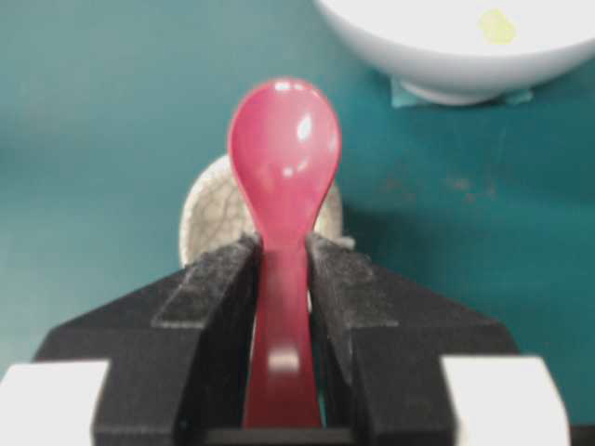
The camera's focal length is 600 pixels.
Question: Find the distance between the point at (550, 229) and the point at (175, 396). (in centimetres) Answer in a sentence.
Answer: Going straight from the point at (550, 229) to the point at (175, 396) covers 21.5 cm.

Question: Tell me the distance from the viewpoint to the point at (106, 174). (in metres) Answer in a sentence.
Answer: The point at (106, 174) has a depth from the camera of 0.282 m.

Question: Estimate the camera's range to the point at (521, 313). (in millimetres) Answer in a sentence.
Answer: The z-distance from the camera to the point at (521, 313) is 231 mm.

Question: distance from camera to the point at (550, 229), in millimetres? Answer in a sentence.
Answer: The point at (550, 229) is at a depth of 250 mm.

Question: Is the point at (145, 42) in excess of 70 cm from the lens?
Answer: no

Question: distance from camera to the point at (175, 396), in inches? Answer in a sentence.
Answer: From where the picture was taken, the point at (175, 396) is about 2.9 in away.

